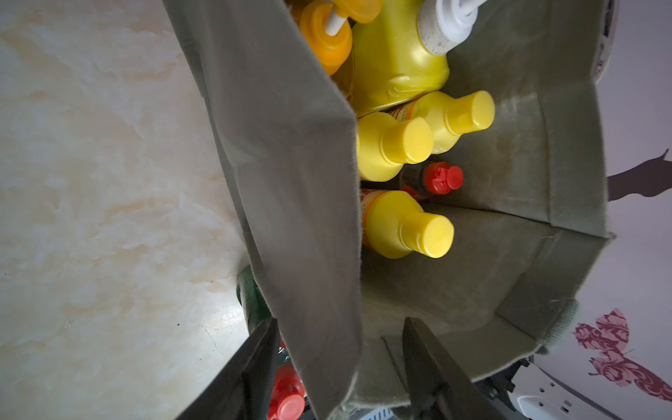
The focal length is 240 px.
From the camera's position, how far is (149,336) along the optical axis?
0.30 meters

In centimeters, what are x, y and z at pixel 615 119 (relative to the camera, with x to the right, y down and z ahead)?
(56.0, -15.6, 47.3)

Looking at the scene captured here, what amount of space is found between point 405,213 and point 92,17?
1.244 feet

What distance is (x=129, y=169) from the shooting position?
277 millimetres

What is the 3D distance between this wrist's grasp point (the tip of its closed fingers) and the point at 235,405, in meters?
0.04

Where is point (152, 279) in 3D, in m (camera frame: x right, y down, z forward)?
(-0.236, 0.092, 0.296)

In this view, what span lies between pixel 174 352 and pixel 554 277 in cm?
42.7

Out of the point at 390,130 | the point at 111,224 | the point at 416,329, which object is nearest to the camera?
the point at 416,329

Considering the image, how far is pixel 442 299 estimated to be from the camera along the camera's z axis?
0.20 meters

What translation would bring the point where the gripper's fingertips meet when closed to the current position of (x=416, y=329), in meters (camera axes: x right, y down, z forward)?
(0.028, -0.007, -0.010)

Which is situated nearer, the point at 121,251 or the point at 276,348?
the point at 276,348

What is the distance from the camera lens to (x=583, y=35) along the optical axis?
14.6 cm

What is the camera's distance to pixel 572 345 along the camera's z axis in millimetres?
619

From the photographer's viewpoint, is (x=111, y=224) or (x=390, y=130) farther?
(x=111, y=224)

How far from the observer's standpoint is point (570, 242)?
17.3 centimetres

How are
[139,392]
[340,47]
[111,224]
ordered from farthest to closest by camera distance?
[139,392] > [111,224] > [340,47]

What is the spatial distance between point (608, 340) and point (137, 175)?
0.98 m

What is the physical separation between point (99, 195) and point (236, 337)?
243mm

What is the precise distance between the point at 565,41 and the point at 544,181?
89 millimetres

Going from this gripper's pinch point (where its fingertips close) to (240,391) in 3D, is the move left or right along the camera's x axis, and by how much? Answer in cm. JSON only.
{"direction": "left", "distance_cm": 2.7}

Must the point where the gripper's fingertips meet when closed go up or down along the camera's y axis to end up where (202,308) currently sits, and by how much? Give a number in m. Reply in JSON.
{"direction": "down", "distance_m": 0.087}

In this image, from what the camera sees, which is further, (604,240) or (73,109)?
(73,109)

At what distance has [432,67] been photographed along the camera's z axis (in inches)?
7.14

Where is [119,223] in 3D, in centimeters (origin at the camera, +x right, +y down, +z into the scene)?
(-25.9, 2.5, 27.8)

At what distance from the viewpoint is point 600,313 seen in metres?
0.56

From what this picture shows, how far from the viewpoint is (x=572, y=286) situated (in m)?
0.16

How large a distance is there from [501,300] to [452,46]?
0.18m
